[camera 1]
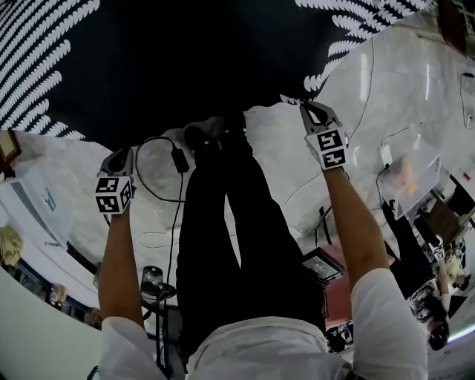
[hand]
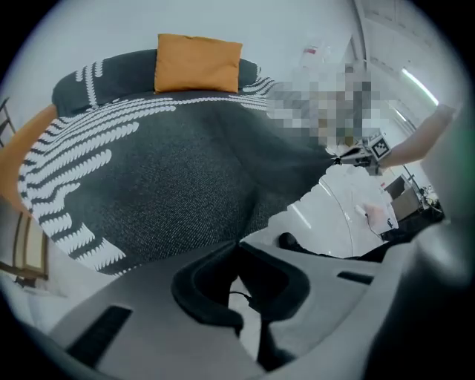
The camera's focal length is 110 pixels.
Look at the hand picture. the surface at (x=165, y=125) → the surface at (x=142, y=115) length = 115mm.
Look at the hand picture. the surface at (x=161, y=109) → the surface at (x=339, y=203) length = 1356mm.
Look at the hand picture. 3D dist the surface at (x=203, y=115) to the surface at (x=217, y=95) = 317mm.
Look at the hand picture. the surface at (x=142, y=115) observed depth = 250mm.
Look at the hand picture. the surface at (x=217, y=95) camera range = 494mm.
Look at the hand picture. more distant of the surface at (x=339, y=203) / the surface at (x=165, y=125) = The surface at (x=339, y=203).
